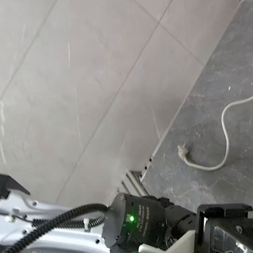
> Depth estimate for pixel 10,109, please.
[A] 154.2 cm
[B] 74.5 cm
[B] 74.5 cm
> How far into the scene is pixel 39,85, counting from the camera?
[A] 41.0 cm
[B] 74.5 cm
[B] 74.5 cm
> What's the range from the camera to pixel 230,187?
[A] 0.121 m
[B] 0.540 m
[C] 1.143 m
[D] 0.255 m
[B] 0.540 m
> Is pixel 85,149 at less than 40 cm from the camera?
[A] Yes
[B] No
[B] No
